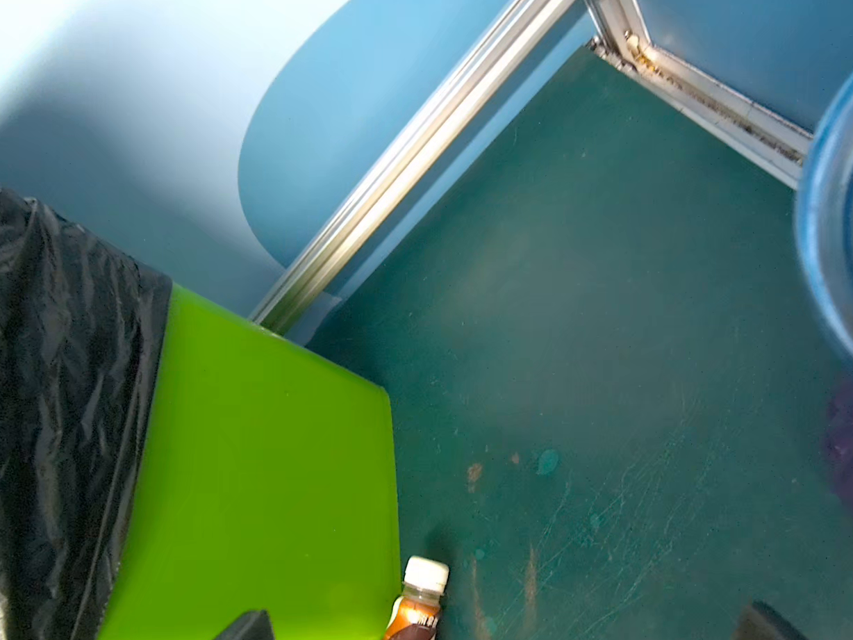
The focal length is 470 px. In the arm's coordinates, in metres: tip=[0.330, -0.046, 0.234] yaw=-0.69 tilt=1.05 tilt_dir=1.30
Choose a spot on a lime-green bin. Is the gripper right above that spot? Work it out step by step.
Lime-green bin: pixel (265, 493)
Where the gripper would land: (716, 616)
Gap right in the image ≈ -0.248 m
Gap up in the image ≈ 0.071 m
Image right, in the arm's axes = (cos(yaw), sin(yaw)) = (cos(-0.69), sin(-0.69)) = (0.771, -0.637)
Image up, in the arm's axes = (-sin(yaw), cos(yaw)) = (0.637, 0.771)
Move = gap right × image right + gap up × image up = -0.248 × (0.771, -0.637) + 0.071 × (0.637, 0.771) = (-0.146, 0.213) m
Goal = tip + move = (0.330, -0.046) + (-0.146, 0.213) = (0.184, 0.167) m
Distance to move = √((-0.146)² + 0.213²) = 0.258 m
Lined up (within 0.02 m)? 0.258 ≥ 0.02, so no
